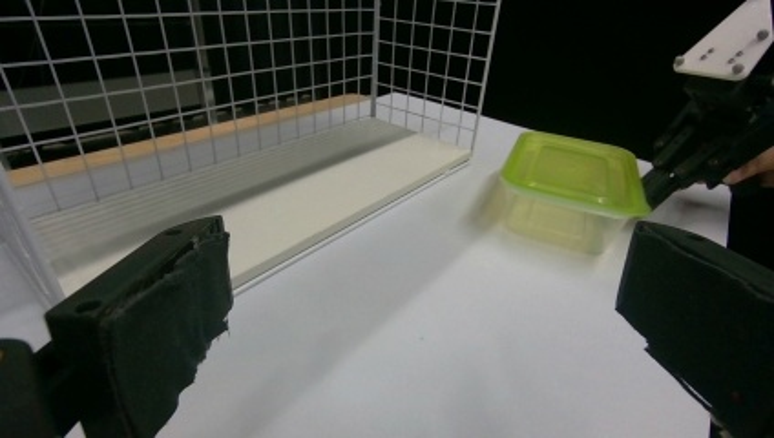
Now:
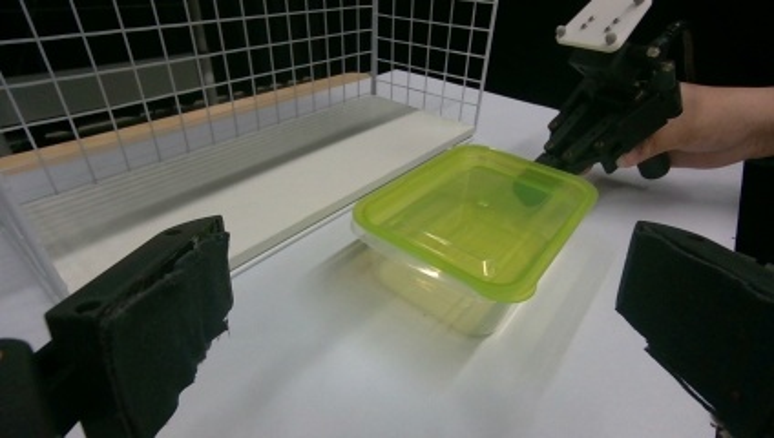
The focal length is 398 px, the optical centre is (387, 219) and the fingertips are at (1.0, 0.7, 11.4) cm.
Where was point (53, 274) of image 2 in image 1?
[57, 290]
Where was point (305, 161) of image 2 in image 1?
[306, 182]
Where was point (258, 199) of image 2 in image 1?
[260, 219]
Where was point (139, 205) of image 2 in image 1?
[141, 223]
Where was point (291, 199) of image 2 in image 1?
[292, 220]
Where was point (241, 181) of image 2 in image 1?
[243, 201]
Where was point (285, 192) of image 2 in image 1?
[287, 212]
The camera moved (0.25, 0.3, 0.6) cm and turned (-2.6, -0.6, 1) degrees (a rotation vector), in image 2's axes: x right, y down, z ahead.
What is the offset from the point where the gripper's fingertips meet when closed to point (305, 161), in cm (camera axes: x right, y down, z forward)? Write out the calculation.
Match in image 1: (306, 182)
Lens distortion: small
Corrected for the turn = (306, 182) rotated by (2.6, 0.6, -1) degrees = (309, 165)
Parallax in x = 309 − 305 = 4 px, too small to triangulate
Depth by eye ≈ 35.8 cm
Right of the camera = (x − centre x) × depth ÷ focal length = (305 − 387) × 35.8 ÷ 398 = -7.4 cm
Down from the camera = (y − centre y) × depth ÷ focal length = (161 − 219) × 35.8 ÷ 398 = -5.2 cm
Offset = (right, down, depth) − fingertips = (-7.4, -5.2, 35.8) − (1.0, 0.7, 11.4) = (-8.4, -5.9, 24.4) cm
Would closing now pinch that exact spot? no
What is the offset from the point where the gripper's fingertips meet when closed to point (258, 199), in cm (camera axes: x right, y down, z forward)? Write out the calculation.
Match in image 1: (260, 219)
Lens distortion: small
Corrected for the turn = (260, 219) rotated by (2.6, 0.6, -1) degrees = (264, 203)
Parallax in x = 264 − 258 = 6 px, too small to triangulate
Depth by eye ≈ 30.3 cm
Right of the camera = (x − centre x) × depth ÷ focal length = (258 − 387) × 30.3 ÷ 398 = -9.8 cm
Down from the camera = (y − centre y) × depth ÷ focal length = (199 − 219) × 30.3 ÷ 398 = -1.5 cm
Offset = (right, down, depth) − fingertips = (-9.8, -1.5, 30.3) − (1.0, 0.7, 11.4) = (-10.8, -2.2, 18.9) cm
Would closing now pinch that exact spot? no
